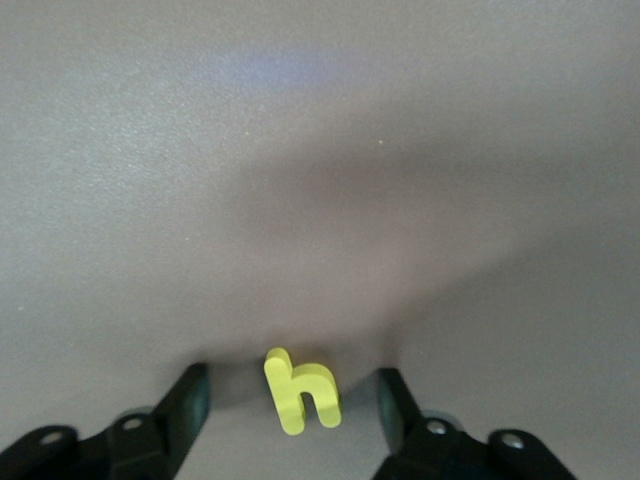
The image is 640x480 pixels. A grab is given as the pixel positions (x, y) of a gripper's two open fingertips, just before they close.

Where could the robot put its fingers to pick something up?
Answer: [[247, 396], [363, 372]]

